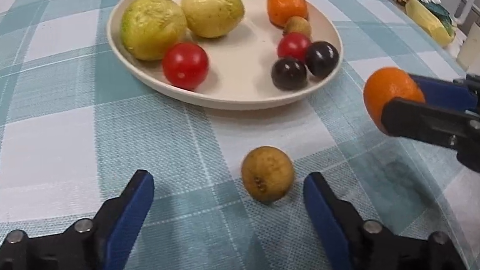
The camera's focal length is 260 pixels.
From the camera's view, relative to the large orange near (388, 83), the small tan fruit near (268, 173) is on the left.
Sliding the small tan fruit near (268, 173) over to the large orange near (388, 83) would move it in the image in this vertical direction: up.
